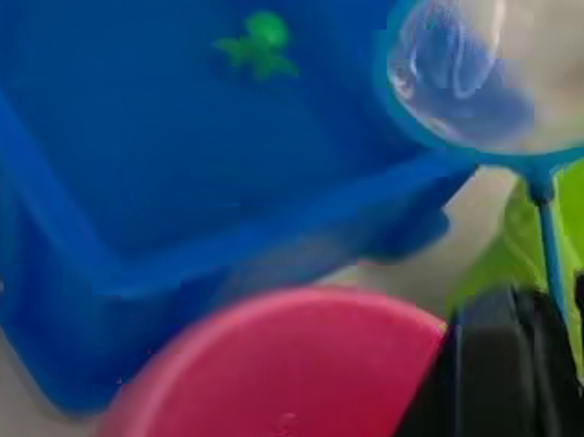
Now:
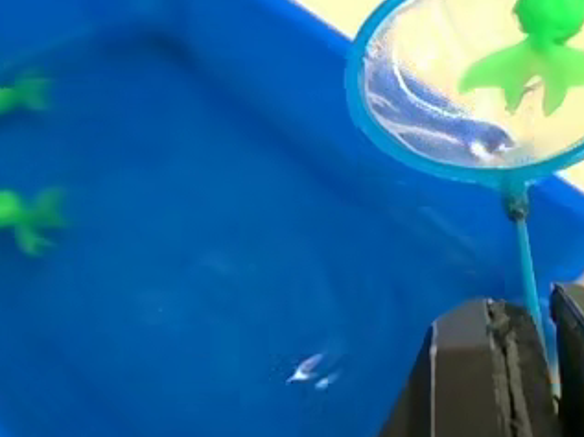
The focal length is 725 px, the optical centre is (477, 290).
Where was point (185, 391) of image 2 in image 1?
[101, 204]
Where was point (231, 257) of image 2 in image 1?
[166, 97]
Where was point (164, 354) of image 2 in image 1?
[85, 164]
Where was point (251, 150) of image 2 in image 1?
[203, 6]
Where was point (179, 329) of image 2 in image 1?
[103, 145]
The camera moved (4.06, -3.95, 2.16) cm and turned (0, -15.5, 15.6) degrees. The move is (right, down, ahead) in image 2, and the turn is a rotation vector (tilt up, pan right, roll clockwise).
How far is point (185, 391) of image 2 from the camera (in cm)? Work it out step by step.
Same point in image 1: (101, 204)
Lens distortion: small
With the camera's turn undone = (101, 204) rotated by (0, 15.5, -15.6) degrees = (314, 282)
Parallax in x = 314 - 185 = 129 px
Pixels from centre = 314 - 477 = -163 px
Depth = (focal length × move right - pixels from centre × move ahead) / parallax = (725 × 4.06 - (-163) × 2.16) / 129 = (2943.5 - (-352.08)) / 129 = 3295.58 / 129 = 25.5 cm
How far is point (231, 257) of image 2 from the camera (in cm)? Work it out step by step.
Same point in image 1: (166, 97)
Lens distortion: small
With the camera's turn undone = (166, 97) rotated by (0, 15.5, -15.6) degrees = (341, 171)
Parallax in x = 341 - 231 = 110 px
Pixels from centre = 341 - 477 = -136 px
Depth = (focal length × move right - pixels from centre × move ahead) / parallax = (725 × 4.06 - (-136) × 2.16) / 110 = (2943.5 - (-293.76)) / 110 = 3237.26 / 110 = 29.4 cm
